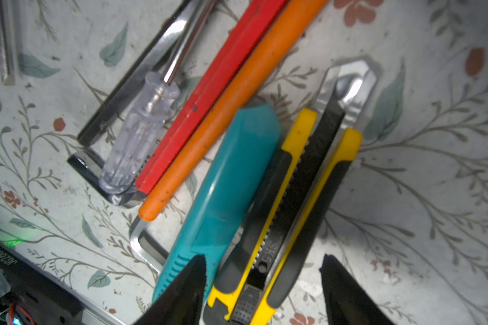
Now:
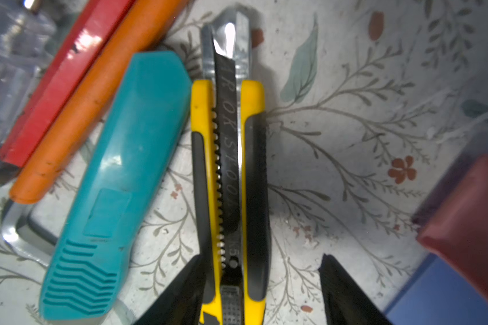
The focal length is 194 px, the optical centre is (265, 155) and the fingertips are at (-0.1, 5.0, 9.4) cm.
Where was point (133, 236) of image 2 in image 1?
[223, 255]
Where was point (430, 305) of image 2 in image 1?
out of view
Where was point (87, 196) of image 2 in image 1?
[195, 220]
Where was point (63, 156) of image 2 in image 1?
[176, 187]
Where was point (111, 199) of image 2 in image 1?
[212, 224]
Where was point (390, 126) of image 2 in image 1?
out of view
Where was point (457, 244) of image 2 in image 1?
out of view
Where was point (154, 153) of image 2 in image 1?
[246, 188]
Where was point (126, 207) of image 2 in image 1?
[222, 231]
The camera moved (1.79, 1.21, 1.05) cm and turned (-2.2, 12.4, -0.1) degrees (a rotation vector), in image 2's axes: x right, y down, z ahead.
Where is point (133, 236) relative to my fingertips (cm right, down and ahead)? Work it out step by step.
Match in image 1: (223, 255)
Lens distortion: small
Without the rotation = (223, 255) rotated by (2.2, -12.4, 0.1) degrees = (177, 253)
Shift in x = 177 - 133 = 44 px
Pixels from centre = 177 - 265 = -88 px
Depth = (focal length * move right - pixels from centre * move ahead) / shift = (194 * 1.79 - (-88) * 1.05) / 44 = (347.26 - (-92.4)) / 44 = 439.66 / 44 = 10.0 cm
Right of the camera ≈ -6.8 cm
Down from the camera ≈ 3.9 cm
Offset = (right, down, depth) - fingertips = (-6.8, 3.9, 10.0) - (-0.1, 5.0, 9.4) = (-6.7, -1.1, 0.6) cm
Would the fingertips close on that exact spot? no
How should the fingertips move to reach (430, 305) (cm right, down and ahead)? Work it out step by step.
Match in image 1: out of view, so can't triangulate
Depth by eye ≈ 11.5 cm
Right of the camera ≈ 9.9 cm
Down from the camera ≈ 8.4 cm
Offset = (right, down, depth) - fingertips = (9.9, 8.4, 11.5) - (-0.1, 5.0, 9.4) = (10.0, 3.4, 2.1) cm
Would the fingertips close on that exact spot? no
